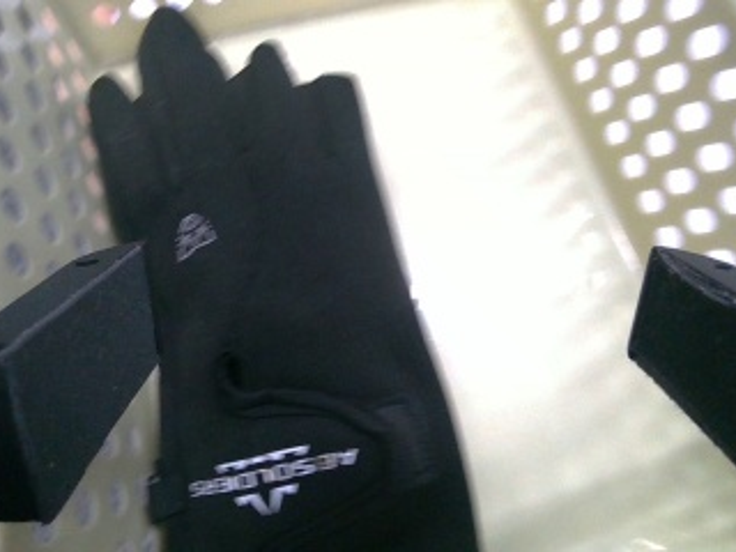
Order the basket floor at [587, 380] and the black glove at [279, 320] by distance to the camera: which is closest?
the black glove
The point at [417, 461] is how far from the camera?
roughly 142 mm
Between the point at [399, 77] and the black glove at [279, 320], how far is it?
roughly 126 mm
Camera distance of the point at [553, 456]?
roughly 175 mm
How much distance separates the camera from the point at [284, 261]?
roughly 155 mm
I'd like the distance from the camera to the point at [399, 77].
roughly 216 mm
